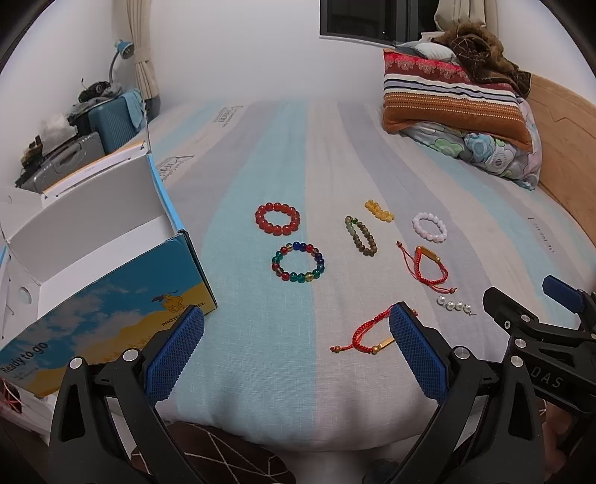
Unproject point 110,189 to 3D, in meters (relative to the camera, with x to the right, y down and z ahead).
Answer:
(-0.288, -0.087, 0.263)

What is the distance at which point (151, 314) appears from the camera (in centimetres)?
17.8

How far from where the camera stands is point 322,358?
0.20 meters

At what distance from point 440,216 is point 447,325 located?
0.24 meters

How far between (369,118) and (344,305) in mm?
979

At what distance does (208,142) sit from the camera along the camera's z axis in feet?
2.21

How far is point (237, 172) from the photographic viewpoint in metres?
0.48

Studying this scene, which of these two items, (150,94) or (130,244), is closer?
(130,244)

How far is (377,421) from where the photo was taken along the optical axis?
15.2 cm

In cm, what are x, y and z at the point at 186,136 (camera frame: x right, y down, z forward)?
(-42.2, -41.9, 74.1)

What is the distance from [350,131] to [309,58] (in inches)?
22.53

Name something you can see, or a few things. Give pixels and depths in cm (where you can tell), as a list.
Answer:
- multicoloured bead bracelet (298, 262)
- striped pillow (451, 97): 58.5 cm
- floral quilt (484, 148)
- yellow bead bracelet (378, 211)
- wooden headboard (566, 141)
- gold bar (428, 254): 29.5 cm

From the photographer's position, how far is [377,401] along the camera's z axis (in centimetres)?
16.7

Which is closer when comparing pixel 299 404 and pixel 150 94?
pixel 299 404

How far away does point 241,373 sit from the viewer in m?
0.19

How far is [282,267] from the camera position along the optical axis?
28.5 centimetres

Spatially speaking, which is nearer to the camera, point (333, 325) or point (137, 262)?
point (137, 262)

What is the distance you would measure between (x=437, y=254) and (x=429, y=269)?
1.62 inches
